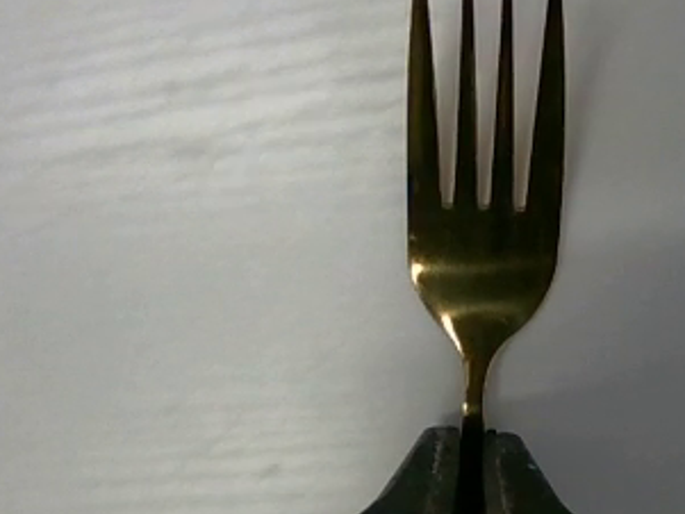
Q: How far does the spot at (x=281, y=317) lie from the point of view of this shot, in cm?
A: 15 cm
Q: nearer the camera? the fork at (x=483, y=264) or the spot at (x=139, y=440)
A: the fork at (x=483, y=264)
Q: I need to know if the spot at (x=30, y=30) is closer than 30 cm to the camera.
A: yep
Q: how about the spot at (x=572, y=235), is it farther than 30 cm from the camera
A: nope
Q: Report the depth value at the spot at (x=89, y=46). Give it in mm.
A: 147 mm
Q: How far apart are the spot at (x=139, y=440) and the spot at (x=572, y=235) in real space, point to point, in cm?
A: 8 cm
